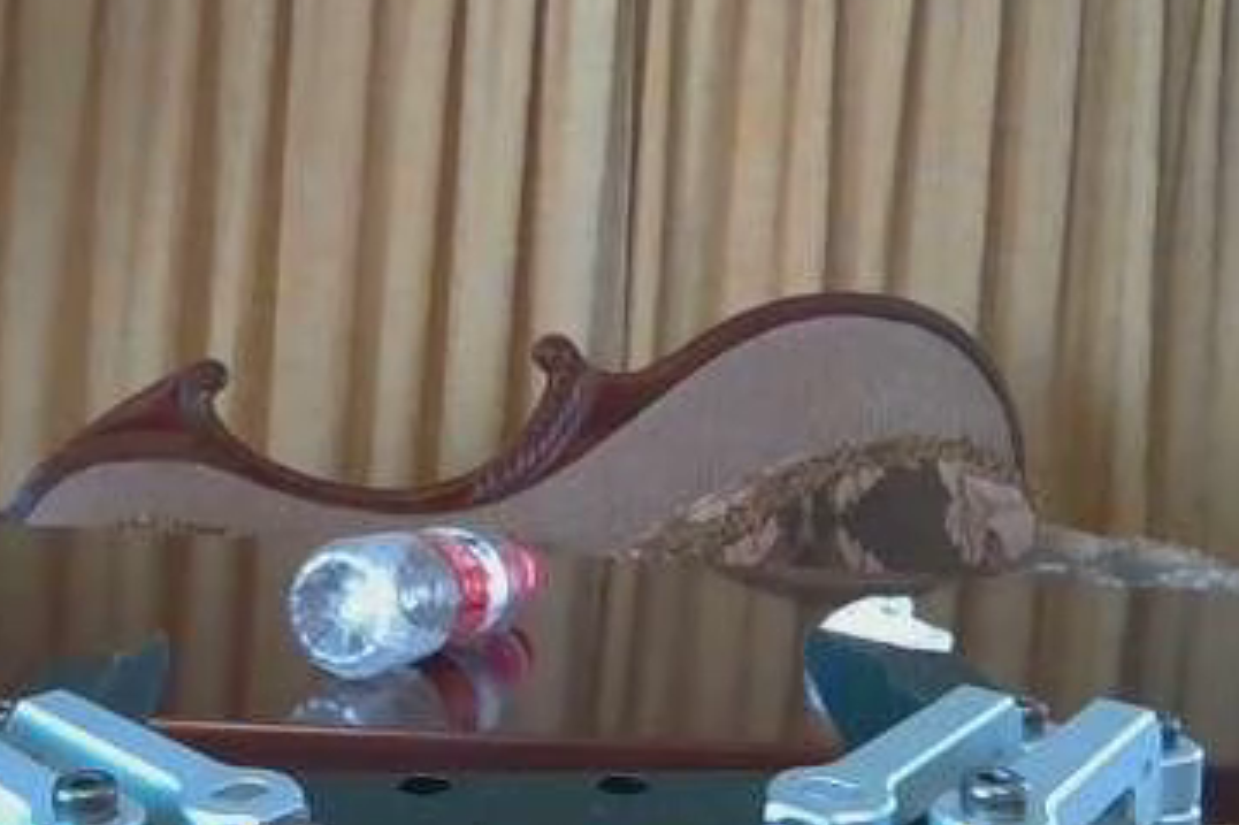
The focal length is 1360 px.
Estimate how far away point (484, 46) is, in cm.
273.1
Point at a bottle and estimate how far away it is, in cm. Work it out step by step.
Pixel: (374, 602)
Edges: (400, 533), (430, 653)
Apparent size = sqrt((430 - 400)^2 + (653 - 533)^2) = 124 px
Actual size ≈ 5.8 cm
Depth = focal length * actual size / apparent size = 1360 * 5.8 / 124 = 63.6 cm
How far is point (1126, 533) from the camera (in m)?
2.87
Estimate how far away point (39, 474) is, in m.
2.11
